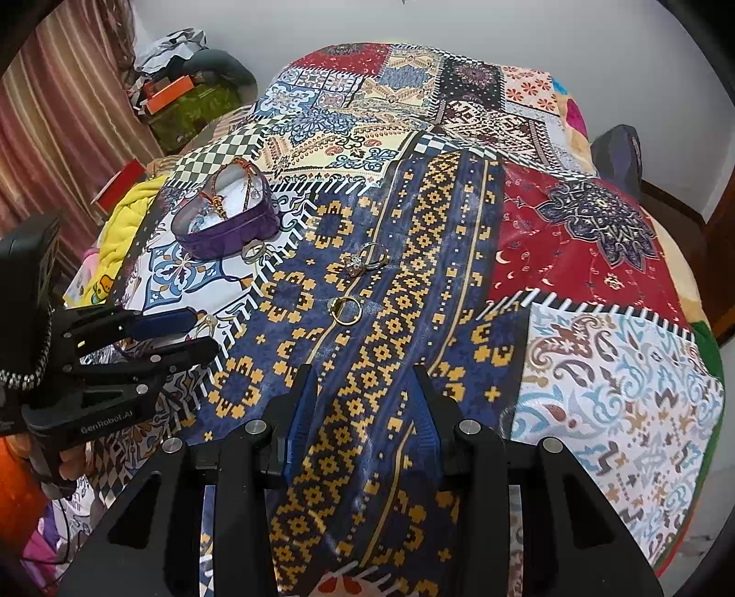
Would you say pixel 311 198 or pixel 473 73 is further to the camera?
pixel 473 73

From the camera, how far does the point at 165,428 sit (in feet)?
0.453

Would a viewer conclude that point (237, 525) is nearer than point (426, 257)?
Yes

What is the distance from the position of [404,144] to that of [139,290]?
29.1cm

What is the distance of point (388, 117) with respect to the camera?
32.8cm

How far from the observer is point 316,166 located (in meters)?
0.234

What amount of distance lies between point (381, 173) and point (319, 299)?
0.115m

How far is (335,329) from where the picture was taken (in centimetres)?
17.2

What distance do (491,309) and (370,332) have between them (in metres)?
0.072

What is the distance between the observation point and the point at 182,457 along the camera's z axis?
59 mm

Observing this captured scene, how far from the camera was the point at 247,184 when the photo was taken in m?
0.227

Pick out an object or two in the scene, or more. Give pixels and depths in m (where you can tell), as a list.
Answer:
- purple heart-shaped tin (230, 234): 0.206 m
- ornate ring (363, 263)
- gold ring (347, 310)
- wide band ring (254, 250)
- bedspread (597, 230): 0.134 m

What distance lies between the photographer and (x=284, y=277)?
19.7cm

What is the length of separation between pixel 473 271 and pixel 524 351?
0.084 metres

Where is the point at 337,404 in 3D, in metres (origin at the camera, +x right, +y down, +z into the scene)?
(-0.011, 0.055, 0.146)

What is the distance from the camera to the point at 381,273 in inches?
7.75

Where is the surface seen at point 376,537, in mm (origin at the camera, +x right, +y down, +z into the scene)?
(9, 110, 99)

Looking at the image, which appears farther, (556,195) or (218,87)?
(218,87)
